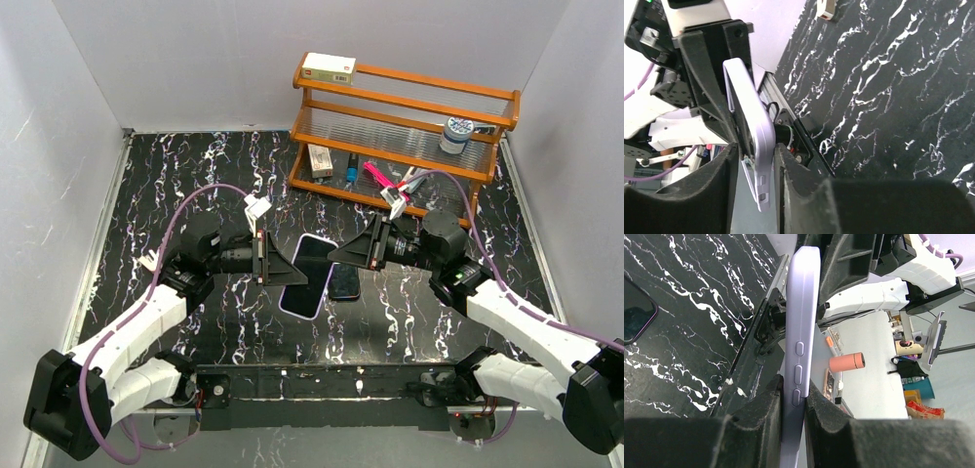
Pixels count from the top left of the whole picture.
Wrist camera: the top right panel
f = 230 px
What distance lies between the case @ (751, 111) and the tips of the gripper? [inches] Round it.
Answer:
1
